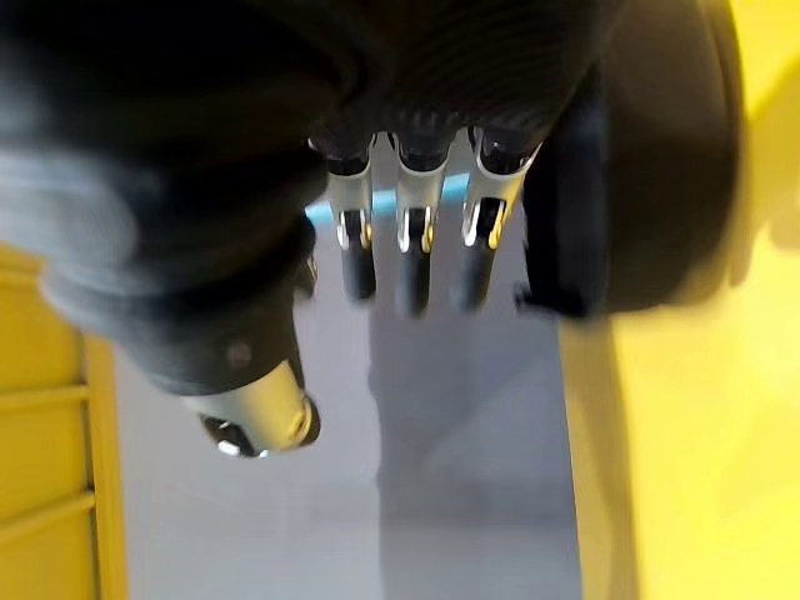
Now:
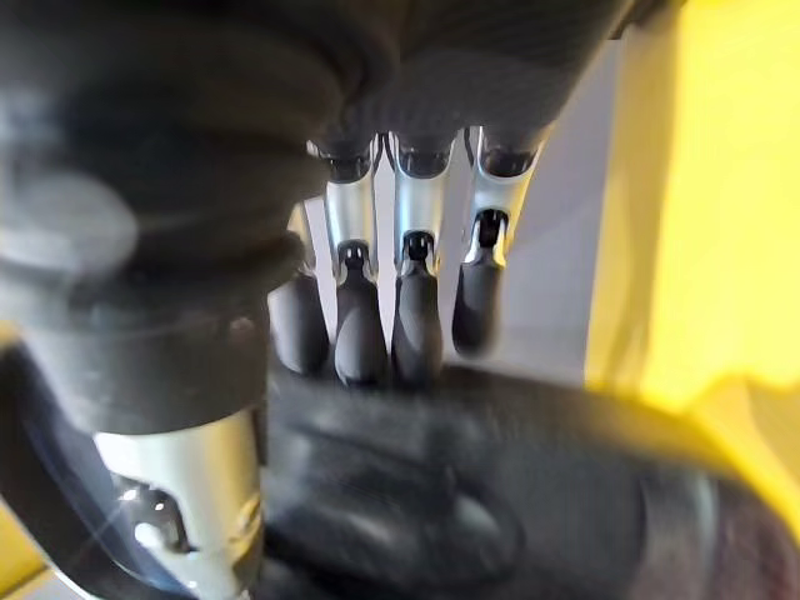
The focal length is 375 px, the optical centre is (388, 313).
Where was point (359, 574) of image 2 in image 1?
out of view
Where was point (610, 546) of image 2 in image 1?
out of view
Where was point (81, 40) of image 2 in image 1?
on the gripper
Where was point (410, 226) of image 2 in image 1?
moved
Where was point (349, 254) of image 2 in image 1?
moved
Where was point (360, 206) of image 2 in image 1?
moved
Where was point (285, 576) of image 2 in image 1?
out of view
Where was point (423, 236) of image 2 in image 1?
moved
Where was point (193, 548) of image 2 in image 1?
on the gripper
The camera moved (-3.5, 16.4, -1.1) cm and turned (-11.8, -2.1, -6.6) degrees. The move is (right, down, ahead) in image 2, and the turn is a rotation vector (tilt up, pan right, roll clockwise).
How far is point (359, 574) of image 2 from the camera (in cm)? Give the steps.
Same point in image 1: out of view, so can't triangulate
Depth ≈ 11.5 cm
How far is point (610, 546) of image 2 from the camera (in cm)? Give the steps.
Same point in image 1: out of view, so can't triangulate
Depth ≈ 9.7 cm
